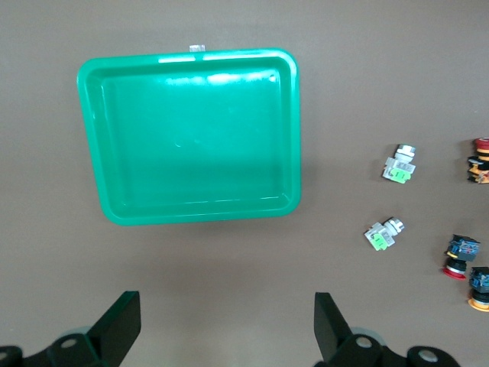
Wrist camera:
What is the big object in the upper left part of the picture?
It is an empty green tray.
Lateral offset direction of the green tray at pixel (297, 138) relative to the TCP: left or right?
right
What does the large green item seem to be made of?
It seems to be made of shiny plastic.
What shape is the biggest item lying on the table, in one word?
Rectangular
